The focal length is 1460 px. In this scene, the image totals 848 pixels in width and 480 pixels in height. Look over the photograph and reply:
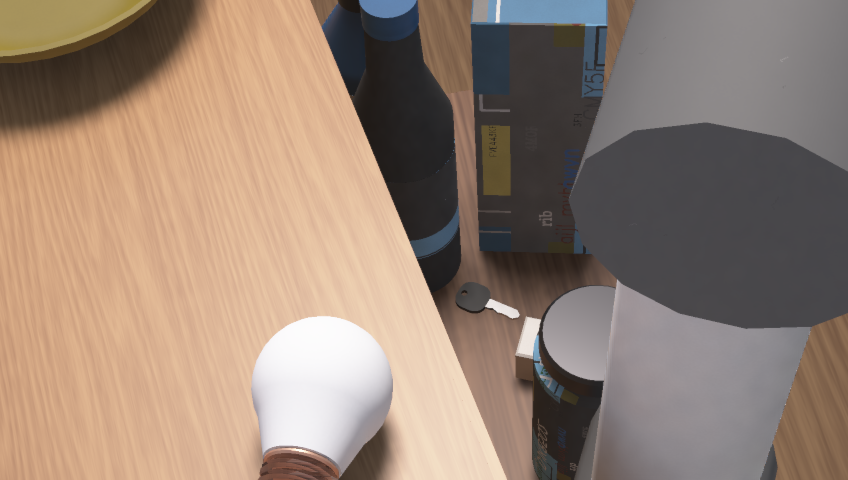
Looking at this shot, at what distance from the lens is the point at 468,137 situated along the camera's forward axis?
3.250ft

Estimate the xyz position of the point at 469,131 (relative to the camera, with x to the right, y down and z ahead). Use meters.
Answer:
(0.031, -0.074, 0.994)

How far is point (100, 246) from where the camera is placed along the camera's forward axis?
558 millimetres

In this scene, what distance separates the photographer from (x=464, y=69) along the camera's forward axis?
2.12 m

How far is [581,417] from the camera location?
73.9 centimetres

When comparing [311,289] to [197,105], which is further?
[197,105]

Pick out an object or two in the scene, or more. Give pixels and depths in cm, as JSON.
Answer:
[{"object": "key", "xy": [481, 301], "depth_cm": 90.8}]

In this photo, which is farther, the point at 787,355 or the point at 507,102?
the point at 507,102

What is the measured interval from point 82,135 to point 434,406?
0.632 feet

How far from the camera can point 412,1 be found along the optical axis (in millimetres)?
745

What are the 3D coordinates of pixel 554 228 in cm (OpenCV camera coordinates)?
(8.1, -0.7, 90.8)

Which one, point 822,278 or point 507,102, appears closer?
point 822,278

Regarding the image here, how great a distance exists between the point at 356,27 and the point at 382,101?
0.287 ft

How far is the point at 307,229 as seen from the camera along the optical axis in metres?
0.56

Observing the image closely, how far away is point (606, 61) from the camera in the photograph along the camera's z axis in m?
2.12

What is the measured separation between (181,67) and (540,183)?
0.32m

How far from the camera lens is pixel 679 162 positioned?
352mm

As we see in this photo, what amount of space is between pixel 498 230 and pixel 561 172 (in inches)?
2.78
